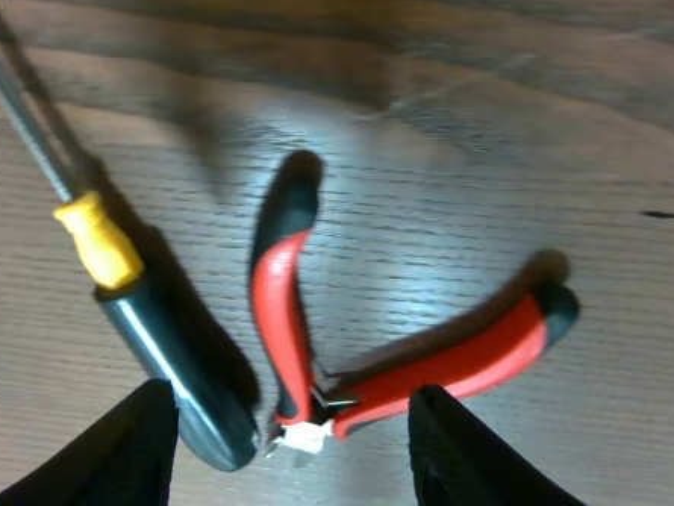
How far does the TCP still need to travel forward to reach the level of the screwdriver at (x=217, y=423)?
That'd be 0.033 metres.

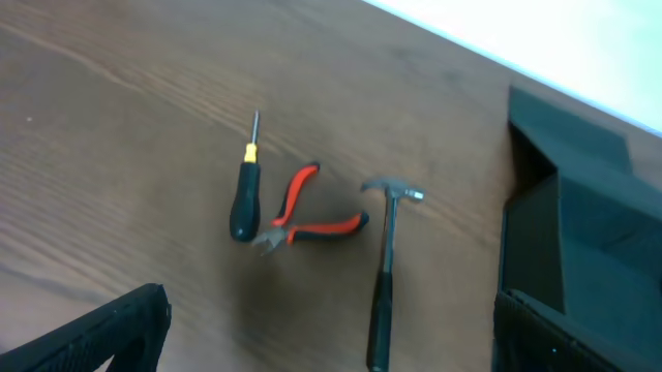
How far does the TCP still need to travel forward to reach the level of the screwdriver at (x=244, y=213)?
That'd be 0.176 metres.

